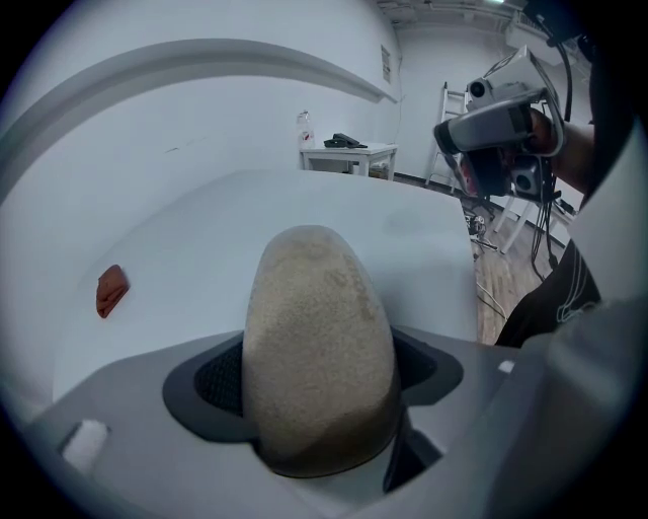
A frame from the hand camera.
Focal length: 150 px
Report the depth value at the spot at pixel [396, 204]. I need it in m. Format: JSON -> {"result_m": 0.271}
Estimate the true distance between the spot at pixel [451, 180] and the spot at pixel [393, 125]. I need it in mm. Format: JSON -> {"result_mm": 1407}
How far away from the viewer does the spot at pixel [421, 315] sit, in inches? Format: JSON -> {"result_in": 4.9}
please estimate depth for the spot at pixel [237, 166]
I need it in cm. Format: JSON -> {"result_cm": 70.8}
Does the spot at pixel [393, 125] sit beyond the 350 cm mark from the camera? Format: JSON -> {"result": false}
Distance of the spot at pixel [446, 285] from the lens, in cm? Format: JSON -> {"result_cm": 14.0}
